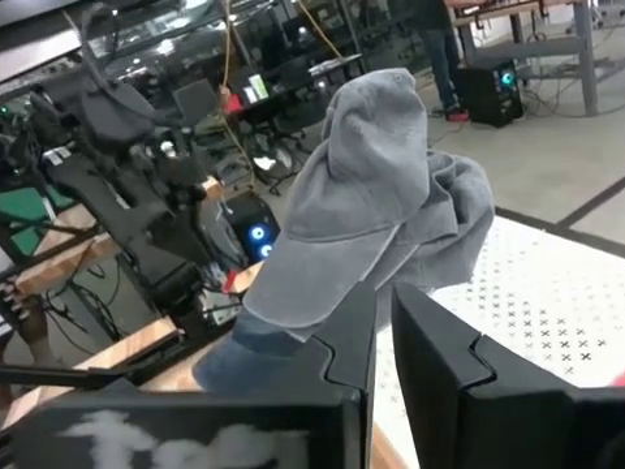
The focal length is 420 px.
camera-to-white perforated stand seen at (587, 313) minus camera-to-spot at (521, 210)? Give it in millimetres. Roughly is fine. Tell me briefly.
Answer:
Roughly -1961 millimeters.
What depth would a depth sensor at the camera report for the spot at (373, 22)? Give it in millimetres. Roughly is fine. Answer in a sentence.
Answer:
The depth is 4621 millimeters.
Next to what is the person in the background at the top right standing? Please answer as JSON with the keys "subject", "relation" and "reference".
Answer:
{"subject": "person", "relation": "next to", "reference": "black box with a glowing light"}
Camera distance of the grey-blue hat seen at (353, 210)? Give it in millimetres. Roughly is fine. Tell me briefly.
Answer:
About 349 millimeters.
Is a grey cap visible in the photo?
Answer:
Yes, a grey cap is visible near the centre of the photo.
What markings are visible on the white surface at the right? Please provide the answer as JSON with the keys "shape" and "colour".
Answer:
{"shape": "small x-shaped marks in rows", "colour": "dark"}
